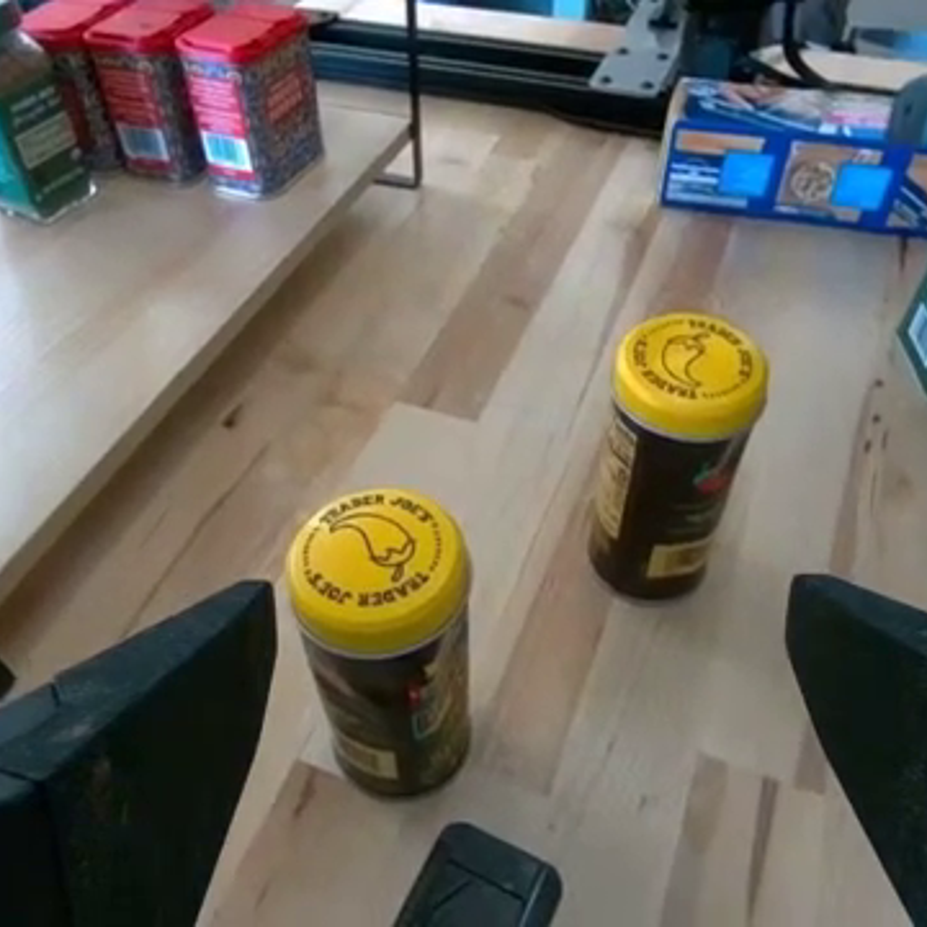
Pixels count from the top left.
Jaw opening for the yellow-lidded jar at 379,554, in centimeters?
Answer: 4.5 centimeters
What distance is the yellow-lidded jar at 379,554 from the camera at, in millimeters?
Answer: 217 millimeters
